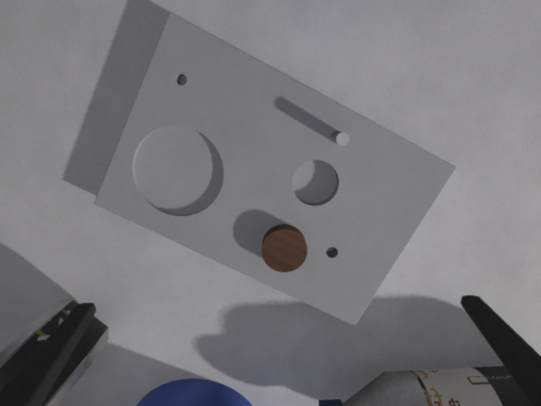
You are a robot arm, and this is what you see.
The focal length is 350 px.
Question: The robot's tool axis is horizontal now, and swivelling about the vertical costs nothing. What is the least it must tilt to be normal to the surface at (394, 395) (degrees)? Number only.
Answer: 10

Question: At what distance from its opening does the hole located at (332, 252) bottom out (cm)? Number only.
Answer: 1

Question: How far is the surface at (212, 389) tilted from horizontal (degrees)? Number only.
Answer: 90

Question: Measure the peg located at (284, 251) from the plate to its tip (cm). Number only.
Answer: 1

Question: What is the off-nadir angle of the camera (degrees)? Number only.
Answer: 14

